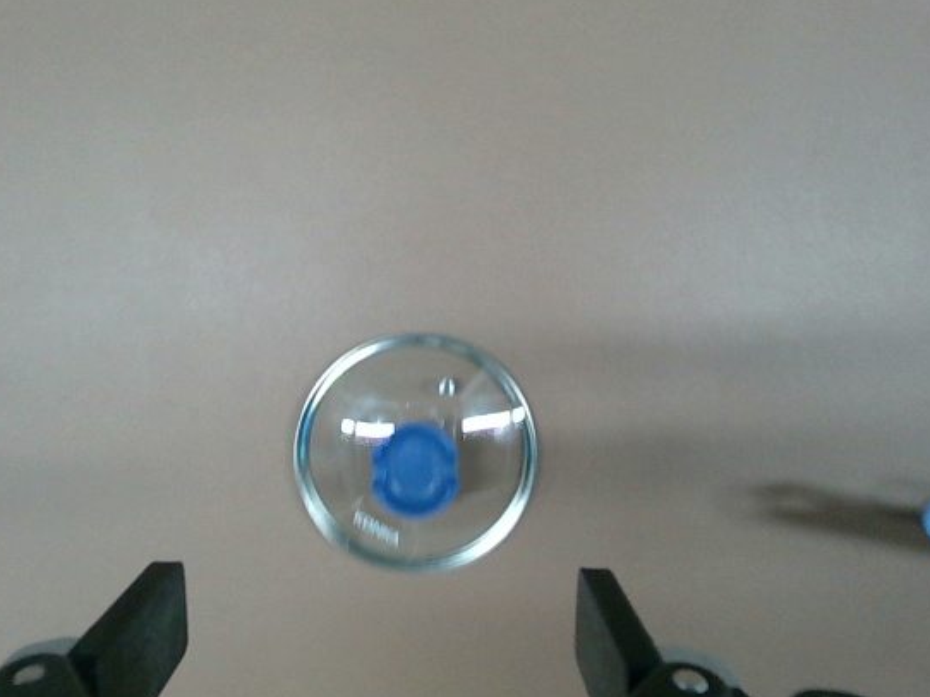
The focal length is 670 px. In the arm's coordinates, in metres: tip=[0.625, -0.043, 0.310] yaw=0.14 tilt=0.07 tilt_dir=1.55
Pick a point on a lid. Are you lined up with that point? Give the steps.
Lid: at (416, 433)
Where the gripper would land: (404, 444)
Error right in the picture ~ 0.008 m
Error up in the picture ~ 0.007 m
Picture right, in the arm's axes = (cos(yaw), sin(yaw)) = (cos(0.14), sin(0.14)) = (0.990, 0.140)
Picture up, in the arm's axes = (-sin(yaw), cos(yaw)) = (-0.140, 0.990)
Move = error right * picture right + error up * picture up = 0.008 * (0.990, 0.140) + 0.007 * (-0.140, 0.990) = (0.007, 0.008) m
Target = tip + move = (0.625, -0.043) + (0.007, 0.008) = (0.632, -0.035) m
Length of the move = sqrt(0.007**2 + 0.008**2) = 0.011 m
Lined up (within 0.02 m)? 0.011 < 0.02, so yes
